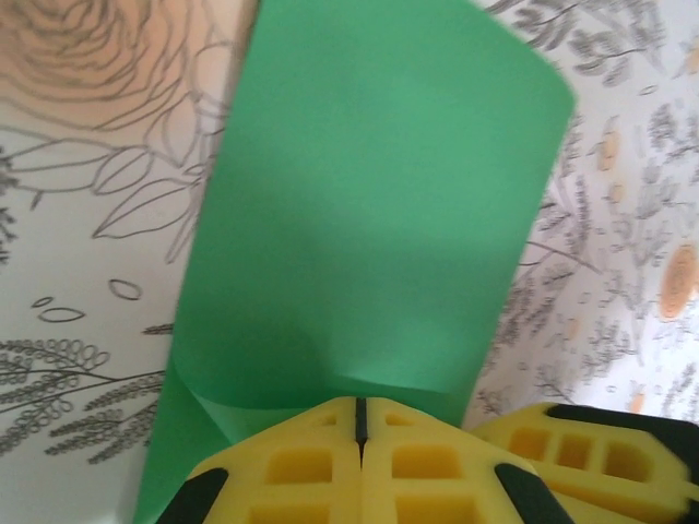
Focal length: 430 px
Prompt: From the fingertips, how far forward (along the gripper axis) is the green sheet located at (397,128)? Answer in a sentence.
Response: The forward offset of the green sheet from the gripper's fingertips along the gripper's pointing direction is 1.4 inches.

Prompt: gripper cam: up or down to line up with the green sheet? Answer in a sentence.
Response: In image space, the end effector points at the green sheet after moving up.

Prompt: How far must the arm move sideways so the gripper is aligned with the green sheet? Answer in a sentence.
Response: To be in line with the green sheet, the fingertips should slide 0.3 inches to the right.

